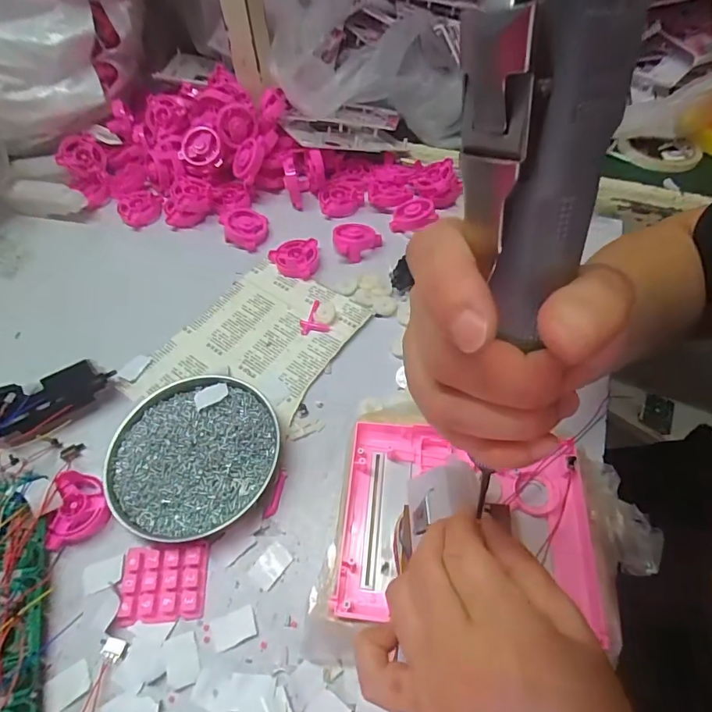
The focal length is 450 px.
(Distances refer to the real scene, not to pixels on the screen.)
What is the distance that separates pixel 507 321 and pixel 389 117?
53.8cm

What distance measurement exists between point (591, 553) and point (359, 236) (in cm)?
36.5

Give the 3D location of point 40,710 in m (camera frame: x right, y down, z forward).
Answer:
(-0.201, 0.225, 0.285)

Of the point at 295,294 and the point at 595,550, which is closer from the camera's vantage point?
the point at 595,550

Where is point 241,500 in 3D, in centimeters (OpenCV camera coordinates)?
(-8.9, 11.3, 35.0)

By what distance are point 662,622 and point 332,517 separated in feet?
0.899

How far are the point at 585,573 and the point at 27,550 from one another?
0.384 meters

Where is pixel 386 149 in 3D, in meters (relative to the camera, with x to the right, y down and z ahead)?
(0.039, -0.262, 0.569)

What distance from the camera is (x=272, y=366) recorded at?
42.6cm

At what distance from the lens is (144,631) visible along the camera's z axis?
30.7 cm

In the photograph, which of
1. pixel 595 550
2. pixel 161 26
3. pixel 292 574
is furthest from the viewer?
pixel 161 26

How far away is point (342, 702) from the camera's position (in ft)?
0.927

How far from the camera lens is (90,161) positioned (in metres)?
0.557

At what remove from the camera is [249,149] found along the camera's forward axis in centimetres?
53.0

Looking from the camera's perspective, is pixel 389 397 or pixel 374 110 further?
pixel 374 110

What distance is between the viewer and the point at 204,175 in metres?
0.541

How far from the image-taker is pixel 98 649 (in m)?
0.303

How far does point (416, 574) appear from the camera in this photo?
21.7 cm

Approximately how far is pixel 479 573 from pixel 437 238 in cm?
14.9

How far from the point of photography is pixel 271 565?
1.088 ft

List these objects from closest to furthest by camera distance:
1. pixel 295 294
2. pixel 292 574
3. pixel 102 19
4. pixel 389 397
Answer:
1. pixel 292 574
2. pixel 389 397
3. pixel 295 294
4. pixel 102 19

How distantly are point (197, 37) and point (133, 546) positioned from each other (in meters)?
0.662

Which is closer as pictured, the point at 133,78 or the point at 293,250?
the point at 293,250
